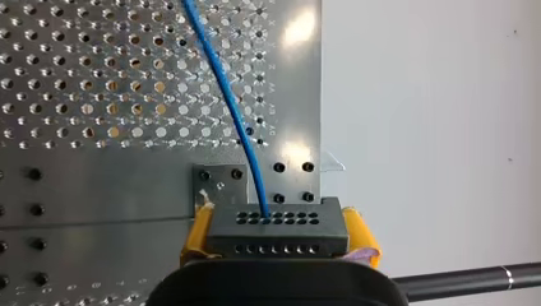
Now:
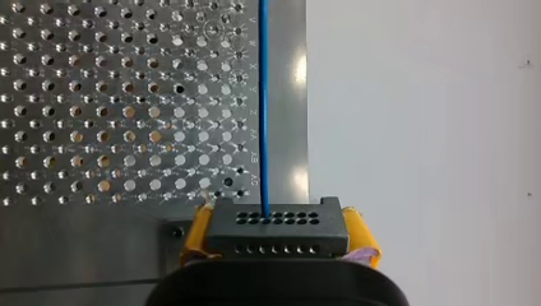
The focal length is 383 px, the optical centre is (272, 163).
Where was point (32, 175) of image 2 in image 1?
[45, 120]
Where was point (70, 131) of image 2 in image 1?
[80, 80]
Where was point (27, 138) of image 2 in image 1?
[40, 85]
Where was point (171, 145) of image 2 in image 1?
[175, 96]
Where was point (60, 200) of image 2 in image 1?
[73, 145]
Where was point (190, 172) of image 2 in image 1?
[193, 121]
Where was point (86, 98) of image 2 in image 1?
[94, 49]
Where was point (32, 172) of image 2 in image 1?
[45, 118]
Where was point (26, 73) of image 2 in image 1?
[37, 23]
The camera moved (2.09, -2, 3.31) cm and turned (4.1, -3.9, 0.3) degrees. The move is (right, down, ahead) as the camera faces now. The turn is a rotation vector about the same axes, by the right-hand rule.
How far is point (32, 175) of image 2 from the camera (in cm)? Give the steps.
Same point in image 1: (45, 120)
Lens distortion: small
Corrected for the turn = (45, 120) rotated by (-4.1, 3.9, -0.3) degrees = (80, 150)
Parallax in x = 80 - 32 = 48 px
Pixels from centre = 80 - 272 = -192 px
Depth = (focal length * move right - pixels from centre * move ahead) / parallax = (383 * 2.09 - (-192) * 3.31) / 48 = (800.47 - (-635.52)) / 48 = 1435.99 / 48 = 29.9 cm
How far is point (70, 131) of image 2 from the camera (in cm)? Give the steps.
Same point in image 1: (80, 80)
Lens distortion: small
Corrected for the turn = (80, 80) rotated by (-4.1, 3.9, -0.3) degrees = (113, 111)
Parallax in x = 113 - 70 = 43 px
Pixels from centre = 113 - 272 = -159 px
Depth = (focal length * move right - pixels from centre * move ahead) / parallax = (383 * 2.09 - (-159) * 3.31) / 43 = (800.47 - (-526.29)) / 43 = 1326.76 / 43 = 30.9 cm
